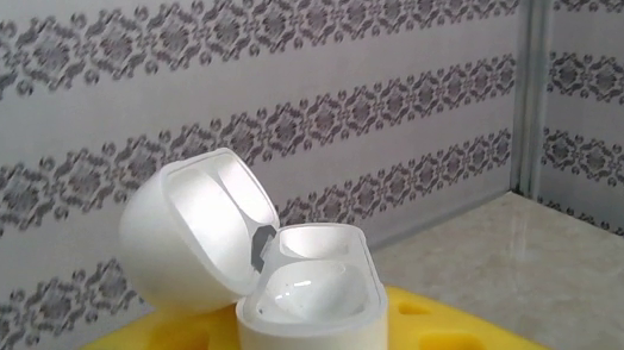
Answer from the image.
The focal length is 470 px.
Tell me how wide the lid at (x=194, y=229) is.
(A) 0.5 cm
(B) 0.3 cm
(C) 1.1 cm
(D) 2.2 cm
(D) 2.2 cm
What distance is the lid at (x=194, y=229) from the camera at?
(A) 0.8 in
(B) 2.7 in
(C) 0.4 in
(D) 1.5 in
(B) 2.7 in
